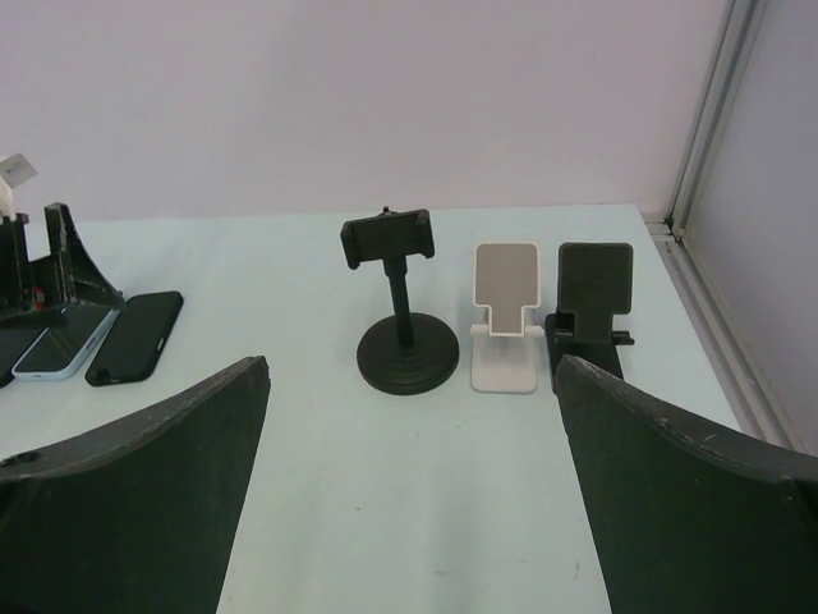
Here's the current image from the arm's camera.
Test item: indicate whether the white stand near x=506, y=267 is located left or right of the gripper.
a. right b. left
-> a
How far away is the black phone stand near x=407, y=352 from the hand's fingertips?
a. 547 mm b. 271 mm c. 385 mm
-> c
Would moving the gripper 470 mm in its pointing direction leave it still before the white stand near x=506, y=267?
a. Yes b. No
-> b
